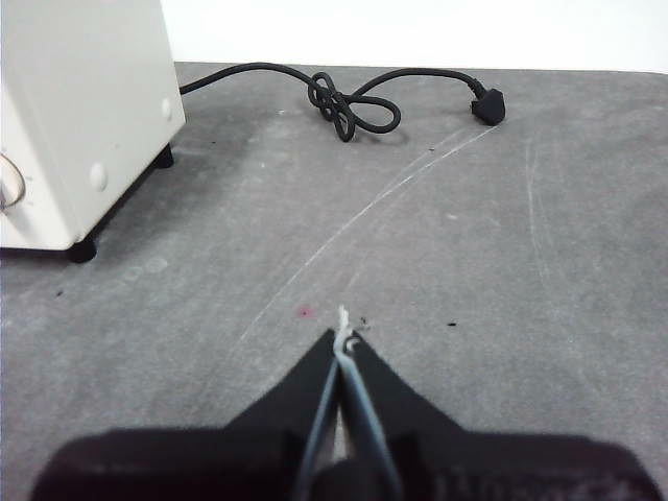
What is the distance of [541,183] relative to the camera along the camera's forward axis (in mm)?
418

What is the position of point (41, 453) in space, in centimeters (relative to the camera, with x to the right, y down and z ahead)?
(-13.8, 9.4, 21.6)

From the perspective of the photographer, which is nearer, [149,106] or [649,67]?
[149,106]

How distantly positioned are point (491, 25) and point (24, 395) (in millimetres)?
670

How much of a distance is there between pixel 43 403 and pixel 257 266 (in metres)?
0.14

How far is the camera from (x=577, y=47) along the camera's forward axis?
0.66 metres

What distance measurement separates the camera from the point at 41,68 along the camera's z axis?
25.2 cm

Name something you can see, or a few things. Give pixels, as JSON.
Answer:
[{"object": "black cord", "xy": [346, 104]}]

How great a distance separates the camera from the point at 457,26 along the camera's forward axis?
656mm

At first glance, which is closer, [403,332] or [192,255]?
[403,332]

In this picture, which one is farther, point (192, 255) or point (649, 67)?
point (649, 67)

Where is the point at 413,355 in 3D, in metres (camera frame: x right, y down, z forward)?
(0.040, 0.060, 0.264)

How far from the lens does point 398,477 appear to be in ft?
0.22

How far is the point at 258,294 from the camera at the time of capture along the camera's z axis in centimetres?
30.3

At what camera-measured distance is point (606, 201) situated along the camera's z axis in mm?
393

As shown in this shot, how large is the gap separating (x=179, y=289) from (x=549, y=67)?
0.62m

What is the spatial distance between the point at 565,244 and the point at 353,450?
0.29 metres

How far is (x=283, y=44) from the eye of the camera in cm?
69.1
